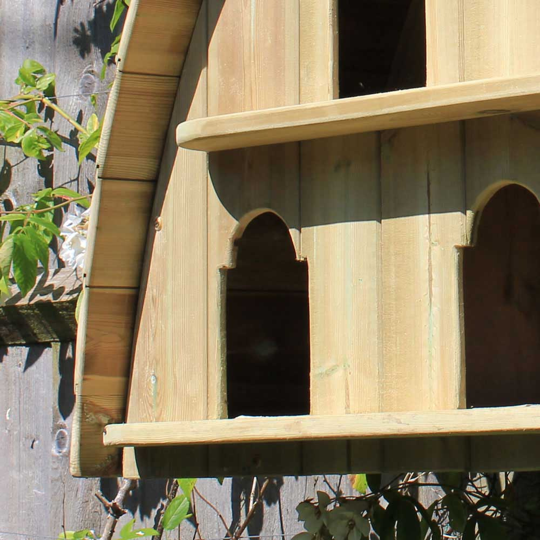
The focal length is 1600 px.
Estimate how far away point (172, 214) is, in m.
1.238
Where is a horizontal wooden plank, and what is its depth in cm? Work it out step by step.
Position in the image: (118, 233)
Endpoints: (108, 285), (127, 181)
Size in pixels = √((127 - 108)² + (285 - 181)²) = 106 px
True size ≈ 8.3 cm
Distance = focal length × true size / size in pixels = 1600 × 8.3 / 106 = 125.3 cm
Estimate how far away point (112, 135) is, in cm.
122.8
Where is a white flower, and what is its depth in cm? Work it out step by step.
Position in the image: (74, 237)
Endpoints: (71, 267), (79, 206)
Size in pixels = √((79 - 71)² + (267 - 206)²) = 62 px
True size ≈ 6.0 cm
Distance = focal length × true size / size in pixels = 1600 × 6.0 / 62 = 154.8 cm
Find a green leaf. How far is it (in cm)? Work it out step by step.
Position in the image: (24, 263)
Endpoints: (22, 234), (26, 295)
Size in pixels = √((26 - 22)² + (295 - 234)²) = 61 px
True size ≈ 5.8 cm
Distance = focal length × true size / size in pixels = 1600 × 5.8 / 61 = 152.1 cm
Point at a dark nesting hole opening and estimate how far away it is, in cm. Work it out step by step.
Position in the image: (268, 324)
Endpoints: (267, 212), (268, 414)
Size in pixels = √((268 - 267)² + (414 - 212)²) = 202 px
True size ≈ 18.6 cm
Distance = focal length × true size / size in pixels = 1600 × 18.6 / 202 = 147.3 cm
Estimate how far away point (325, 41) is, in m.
1.178
